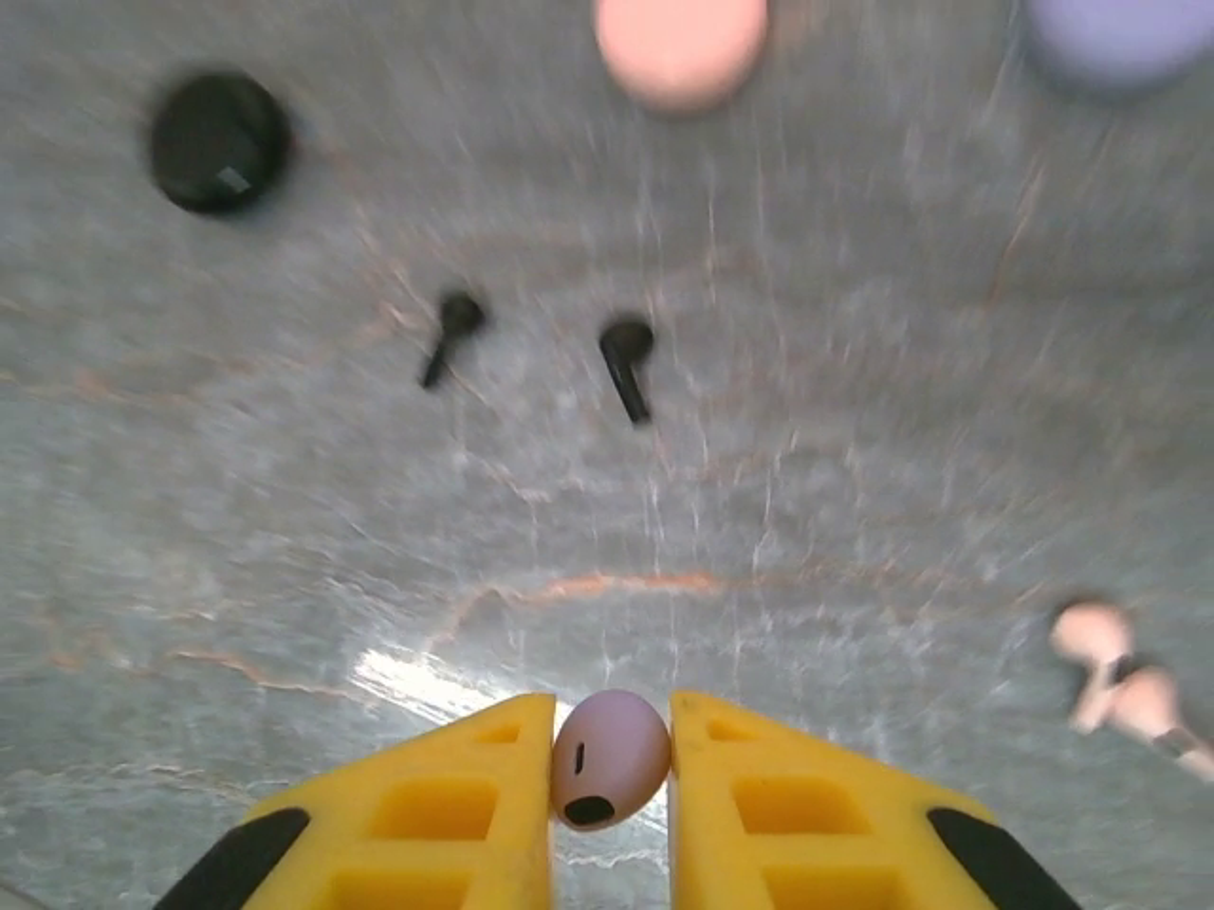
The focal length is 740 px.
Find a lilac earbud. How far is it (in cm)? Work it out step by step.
Position in the image: (613, 761)
Edges: (611, 691), (611, 823)
Span in the image = 823 − 691 = 132 px
Physical span ≈ 1.5 cm
Depth = focal length × physical span / span in the image = 740 × 1.5 / 132 = 8.4 cm
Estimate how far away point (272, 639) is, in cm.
25.0
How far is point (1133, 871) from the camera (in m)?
0.194
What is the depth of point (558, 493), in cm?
23.0
